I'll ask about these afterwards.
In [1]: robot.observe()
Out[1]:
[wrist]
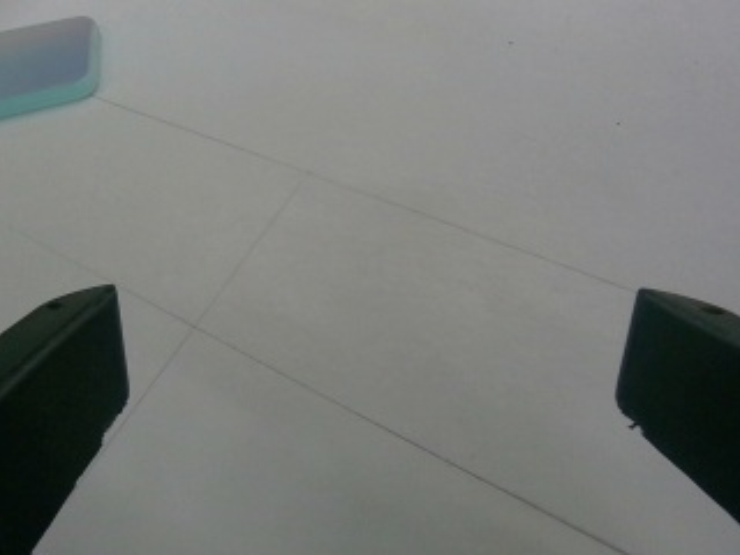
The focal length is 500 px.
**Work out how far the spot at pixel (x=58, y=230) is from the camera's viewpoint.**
Approximately 229mm.

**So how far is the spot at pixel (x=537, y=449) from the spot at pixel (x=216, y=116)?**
Approximately 221mm.

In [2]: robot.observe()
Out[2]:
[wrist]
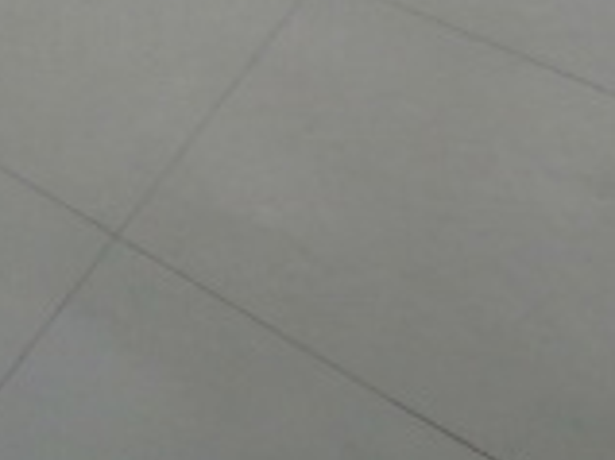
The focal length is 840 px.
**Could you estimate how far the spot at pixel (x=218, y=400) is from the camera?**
Approximately 181mm.

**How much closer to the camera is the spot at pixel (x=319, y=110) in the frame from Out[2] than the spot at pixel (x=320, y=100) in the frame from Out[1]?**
58mm.

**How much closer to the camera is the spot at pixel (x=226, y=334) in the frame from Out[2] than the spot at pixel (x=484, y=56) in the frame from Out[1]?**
92mm.

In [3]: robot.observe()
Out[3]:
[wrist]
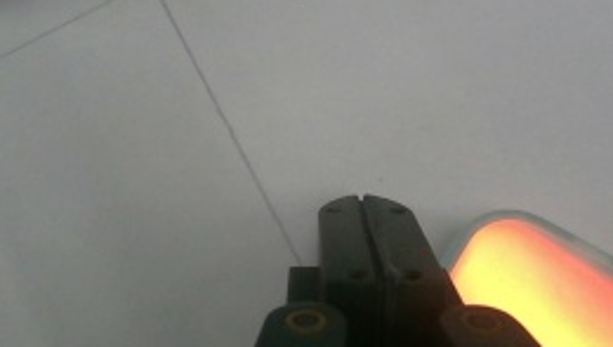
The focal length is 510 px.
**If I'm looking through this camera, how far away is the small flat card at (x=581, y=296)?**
Approximately 88mm.

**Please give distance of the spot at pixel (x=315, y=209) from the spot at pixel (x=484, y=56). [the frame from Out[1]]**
Approximately 133mm.

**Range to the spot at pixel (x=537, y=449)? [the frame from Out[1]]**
Approximately 174mm.

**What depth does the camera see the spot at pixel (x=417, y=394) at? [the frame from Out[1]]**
Approximately 185mm.

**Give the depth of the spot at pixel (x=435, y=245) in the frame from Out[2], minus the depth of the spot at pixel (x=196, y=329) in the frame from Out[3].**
83mm.

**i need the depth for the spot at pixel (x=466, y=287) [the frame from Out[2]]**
Approximately 186mm.

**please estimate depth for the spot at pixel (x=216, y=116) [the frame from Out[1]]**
Approximately 265mm.

